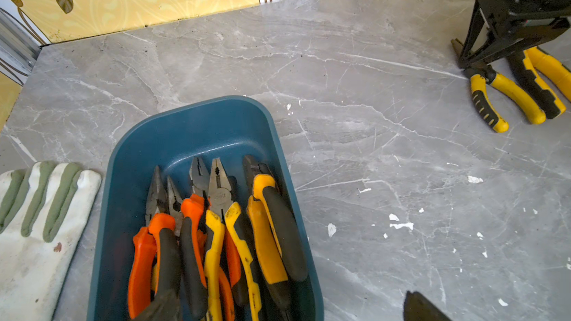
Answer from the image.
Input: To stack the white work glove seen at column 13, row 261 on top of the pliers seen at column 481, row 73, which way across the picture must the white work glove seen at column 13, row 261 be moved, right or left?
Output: Right
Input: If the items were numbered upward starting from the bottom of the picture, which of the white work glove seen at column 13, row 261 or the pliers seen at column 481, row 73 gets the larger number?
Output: The pliers
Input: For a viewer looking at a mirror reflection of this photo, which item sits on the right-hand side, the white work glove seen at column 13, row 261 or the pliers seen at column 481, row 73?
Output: The white work glove
